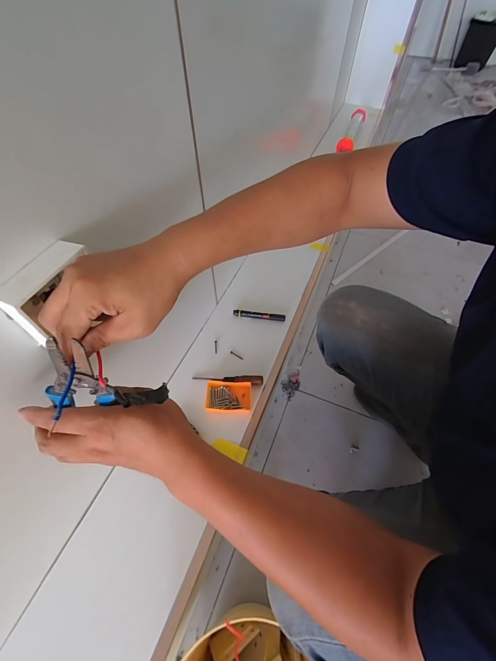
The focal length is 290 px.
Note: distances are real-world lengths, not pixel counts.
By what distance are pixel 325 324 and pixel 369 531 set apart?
0.34 metres

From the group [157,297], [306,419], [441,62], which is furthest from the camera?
[441,62]

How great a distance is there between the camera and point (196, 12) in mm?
1003

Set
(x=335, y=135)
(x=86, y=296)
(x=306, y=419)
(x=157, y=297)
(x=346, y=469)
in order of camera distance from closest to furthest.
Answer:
(x=86, y=296), (x=157, y=297), (x=346, y=469), (x=306, y=419), (x=335, y=135)

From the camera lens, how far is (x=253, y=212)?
29.4 cm

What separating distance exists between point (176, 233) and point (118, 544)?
0.51 metres

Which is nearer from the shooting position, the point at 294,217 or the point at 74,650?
the point at 294,217

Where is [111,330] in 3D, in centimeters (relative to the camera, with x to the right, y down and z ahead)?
(-12.4, 0.0, 26.3)

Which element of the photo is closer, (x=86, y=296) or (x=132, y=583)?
(x=86, y=296)

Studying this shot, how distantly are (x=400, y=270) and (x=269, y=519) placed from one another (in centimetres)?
99.1

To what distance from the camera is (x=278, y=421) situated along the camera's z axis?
2.569 ft

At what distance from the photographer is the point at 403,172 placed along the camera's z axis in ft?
0.91

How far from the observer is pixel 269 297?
0.77 m

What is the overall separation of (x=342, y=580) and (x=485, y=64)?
2.44 m

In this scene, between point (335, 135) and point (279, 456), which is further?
point (335, 135)

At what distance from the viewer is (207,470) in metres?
0.27

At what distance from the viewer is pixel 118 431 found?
0.898 ft

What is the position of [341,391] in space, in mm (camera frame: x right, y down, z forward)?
(263, 172, 820)

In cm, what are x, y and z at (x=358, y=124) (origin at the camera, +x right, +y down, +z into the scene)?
(44.4, -82.6, 116.1)

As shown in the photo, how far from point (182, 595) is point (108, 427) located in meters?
0.39

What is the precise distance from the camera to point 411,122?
1.50 m

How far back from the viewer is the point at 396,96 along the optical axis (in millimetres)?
1558
